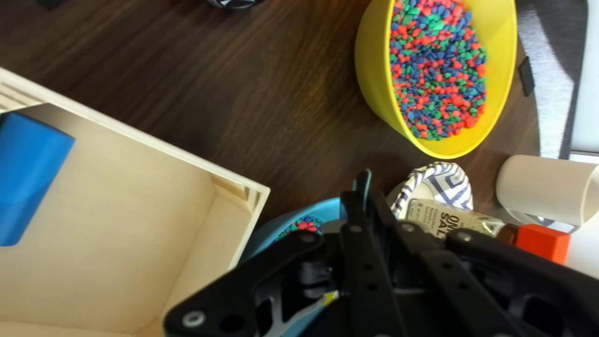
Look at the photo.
How far into the scene is the blue bowl, counting from the camera?
~0.26 meters
Point to the wooden box.
140,135
